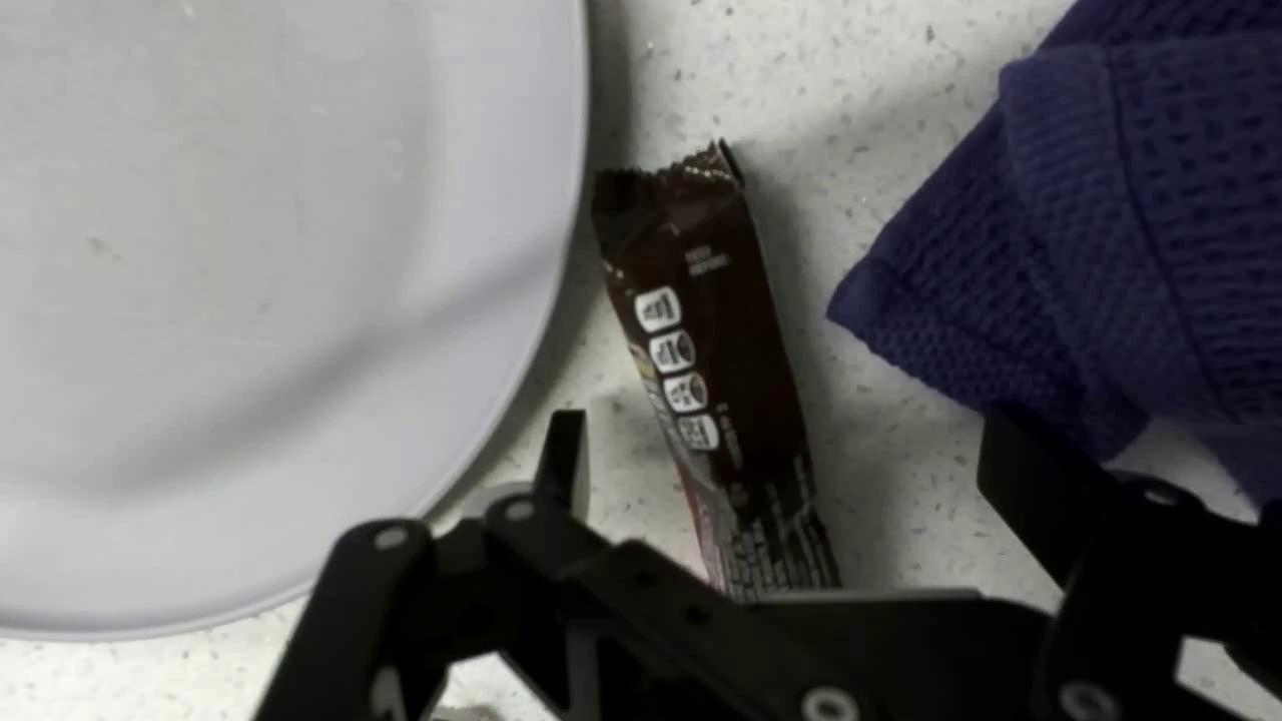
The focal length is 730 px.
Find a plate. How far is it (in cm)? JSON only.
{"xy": [291, 163], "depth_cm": 15.3}
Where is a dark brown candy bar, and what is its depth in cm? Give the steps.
Pixel: (687, 286)
Opposite edges: (650, 397), (788, 362)
Span in the image = sqrt((788 - 650)**2 + (397 - 362)**2) = 142 px
True span ~ 2.8 cm
Distance from the camera = focal length * true span / span in the image = 730 * 2.8 / 142 = 14.4 cm
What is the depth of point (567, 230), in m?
0.14
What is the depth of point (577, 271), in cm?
16.2
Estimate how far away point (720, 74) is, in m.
0.15
